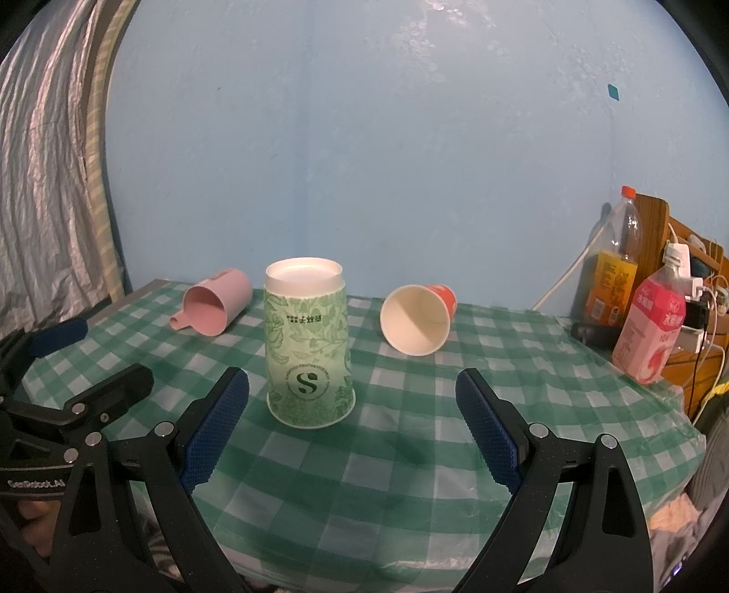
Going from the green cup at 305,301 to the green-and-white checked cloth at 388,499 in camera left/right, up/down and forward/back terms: 0.057 metres to the right, 0.141 metres down and 0.024 metres back.
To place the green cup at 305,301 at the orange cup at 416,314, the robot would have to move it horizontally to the right in the image.
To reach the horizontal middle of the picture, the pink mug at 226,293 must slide right.
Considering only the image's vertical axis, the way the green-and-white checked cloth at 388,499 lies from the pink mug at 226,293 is down.
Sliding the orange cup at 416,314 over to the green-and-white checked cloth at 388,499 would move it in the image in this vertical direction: down.
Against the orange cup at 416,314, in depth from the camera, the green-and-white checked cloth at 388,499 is closer.
